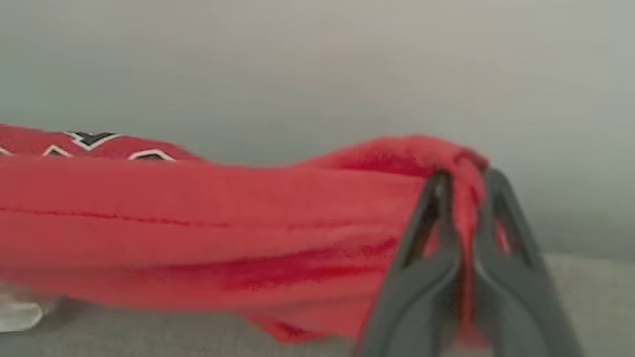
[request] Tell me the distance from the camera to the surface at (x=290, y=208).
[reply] The camera is separated from the surface at (x=290, y=208) by 0.146 meters.
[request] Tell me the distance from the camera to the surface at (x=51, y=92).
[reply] The camera is separated from the surface at (x=51, y=92) by 0.454 meters.
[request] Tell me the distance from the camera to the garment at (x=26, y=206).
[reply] The camera is separated from the garment at (x=26, y=206) by 0.177 meters.
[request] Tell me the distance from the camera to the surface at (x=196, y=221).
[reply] The camera is separated from the surface at (x=196, y=221) by 0.154 meters.
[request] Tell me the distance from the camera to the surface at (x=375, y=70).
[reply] The camera is separated from the surface at (x=375, y=70) by 0.332 meters.
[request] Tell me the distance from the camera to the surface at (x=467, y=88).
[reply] The camera is separated from the surface at (x=467, y=88) by 0.318 meters.
